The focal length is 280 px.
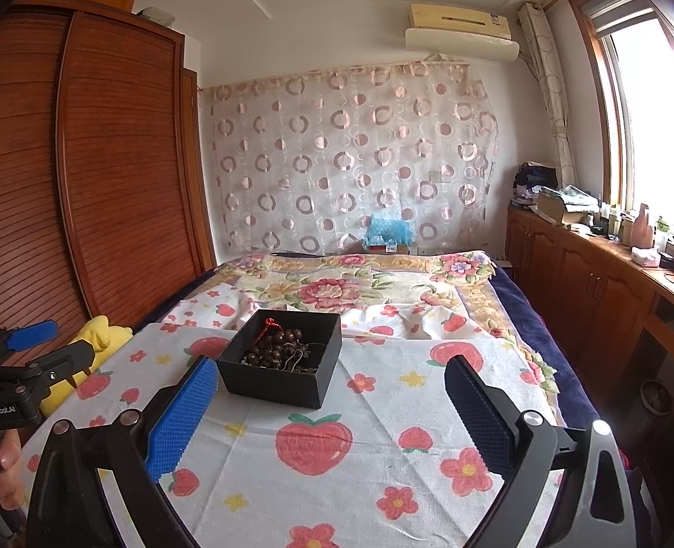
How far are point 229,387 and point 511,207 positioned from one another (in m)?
2.236

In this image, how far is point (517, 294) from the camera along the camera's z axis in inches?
40.26

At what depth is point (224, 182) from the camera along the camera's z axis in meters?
2.164

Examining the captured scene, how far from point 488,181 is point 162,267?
2.193 meters

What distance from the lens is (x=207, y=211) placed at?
225.6 cm

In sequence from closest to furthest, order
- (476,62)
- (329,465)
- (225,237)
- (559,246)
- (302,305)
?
1. (329,465)
2. (302,305)
3. (559,246)
4. (476,62)
5. (225,237)

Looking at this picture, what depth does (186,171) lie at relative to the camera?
1.240 m

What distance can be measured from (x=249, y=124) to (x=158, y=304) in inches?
63.44

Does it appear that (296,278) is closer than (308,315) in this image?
No

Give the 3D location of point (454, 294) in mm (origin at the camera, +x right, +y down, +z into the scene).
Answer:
(494, 83, 1111)

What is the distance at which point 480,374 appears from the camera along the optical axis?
1.043ft

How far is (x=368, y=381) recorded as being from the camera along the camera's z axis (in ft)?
1.097

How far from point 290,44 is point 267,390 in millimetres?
2454

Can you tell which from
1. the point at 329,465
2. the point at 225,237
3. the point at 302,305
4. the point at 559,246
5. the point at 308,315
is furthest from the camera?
the point at 225,237

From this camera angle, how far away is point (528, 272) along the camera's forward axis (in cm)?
162.6

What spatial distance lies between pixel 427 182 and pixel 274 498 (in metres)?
2.114

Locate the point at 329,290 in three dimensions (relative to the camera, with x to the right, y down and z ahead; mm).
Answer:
(-32, 74, 1239)

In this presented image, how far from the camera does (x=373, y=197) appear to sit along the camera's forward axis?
2091 mm

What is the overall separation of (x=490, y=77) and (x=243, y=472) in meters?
2.530

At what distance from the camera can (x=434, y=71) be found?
5.289 feet

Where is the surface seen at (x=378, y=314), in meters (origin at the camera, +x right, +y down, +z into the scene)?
(0.150, 0.145, 1.005)

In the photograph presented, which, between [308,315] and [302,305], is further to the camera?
[302,305]

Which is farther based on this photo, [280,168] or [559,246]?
[280,168]
